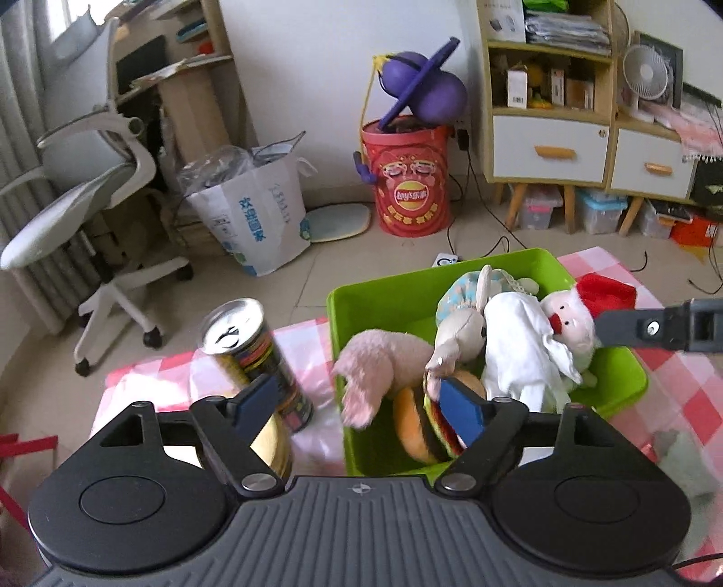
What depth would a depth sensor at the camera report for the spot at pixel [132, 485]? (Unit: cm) 5.0 cm.
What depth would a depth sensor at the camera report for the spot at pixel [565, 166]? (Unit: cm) 76.8 cm.
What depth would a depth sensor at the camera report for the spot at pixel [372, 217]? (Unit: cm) 118.5 cm.
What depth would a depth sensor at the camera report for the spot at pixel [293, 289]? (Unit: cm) 97.3 cm.
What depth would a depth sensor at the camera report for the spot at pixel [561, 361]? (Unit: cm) 21.1 cm.
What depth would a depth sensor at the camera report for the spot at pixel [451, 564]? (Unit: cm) 3.9 cm.
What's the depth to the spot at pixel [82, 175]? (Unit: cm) 76.4 cm.
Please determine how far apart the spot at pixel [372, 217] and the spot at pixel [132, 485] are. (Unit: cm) 119.2 cm.
